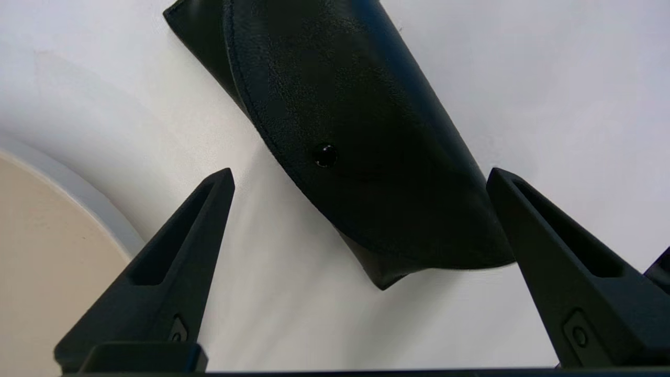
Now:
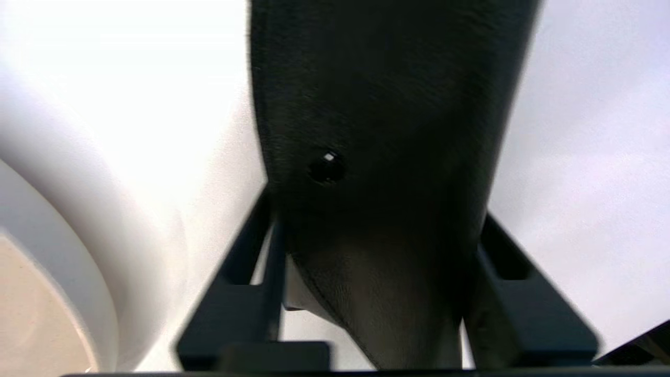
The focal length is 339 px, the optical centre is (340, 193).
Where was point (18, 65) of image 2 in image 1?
[125, 127]
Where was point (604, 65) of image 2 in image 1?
[520, 85]
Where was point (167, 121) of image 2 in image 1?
[224, 156]
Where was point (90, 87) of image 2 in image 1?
[171, 137]
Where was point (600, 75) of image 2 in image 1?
[519, 92]
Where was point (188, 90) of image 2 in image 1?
[240, 132]
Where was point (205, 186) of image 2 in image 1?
[251, 203]
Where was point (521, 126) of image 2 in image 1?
[475, 132]
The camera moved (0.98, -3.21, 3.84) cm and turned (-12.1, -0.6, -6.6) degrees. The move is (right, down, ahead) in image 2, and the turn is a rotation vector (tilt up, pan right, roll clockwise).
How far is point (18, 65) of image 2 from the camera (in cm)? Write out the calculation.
Same point in image 1: (125, 127)
Lens distortion: small
Corrected for the turn = (125, 127) rotated by (12.1, 0.6, 6.6) degrees = (128, 22)
Disparity in x = 128 − 18 = 110 px
Pixels from centre = 128 − 340 = -212 px
Depth = (focal length × move right − pixels from centre × move ahead) ÷ disparity = (339 × 0.98 − (-212) × 3.84) ÷ 110 = (332.22 − (-814.08)) ÷ 110 = 1146.3 ÷ 110 = 10.4 cm
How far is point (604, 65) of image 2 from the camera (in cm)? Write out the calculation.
Same point in image 1: (520, 85)
Lens distortion: small
Corrected for the turn = (520, 85) rotated by (12.1, 0.6, 6.6) degrees = (558, 23)
Disparity in x = 558 − 604 = -46 px
Pixels from centre = 558 − 340 = 218 px
Depth = (focal length × move right − pixels from centre × move ahead) ÷ disparity = (339 × 0.98 − 218 × 3.84) ÷ (-46) = (332.22 − 837.12) ÷ (-46) = -504.9 ÷ (-46) = 11.0 cm
